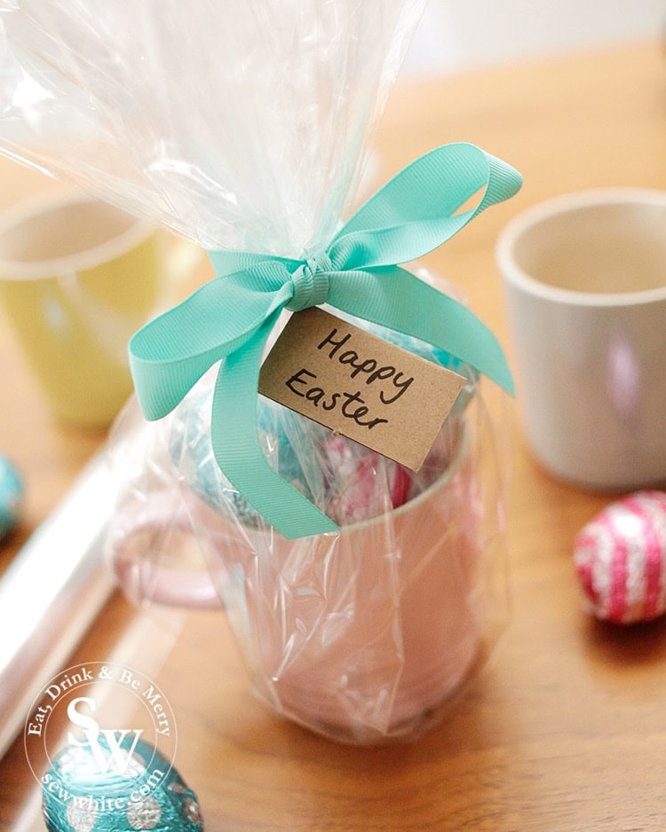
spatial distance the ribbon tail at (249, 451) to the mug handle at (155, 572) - 8.1cm
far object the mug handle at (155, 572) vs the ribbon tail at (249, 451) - the mug handle
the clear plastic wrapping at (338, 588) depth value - 41.3cm
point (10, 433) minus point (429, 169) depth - 18.3cm
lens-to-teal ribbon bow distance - 40.1cm
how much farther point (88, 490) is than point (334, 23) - 14.7cm
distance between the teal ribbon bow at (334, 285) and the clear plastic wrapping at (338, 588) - 8.7cm
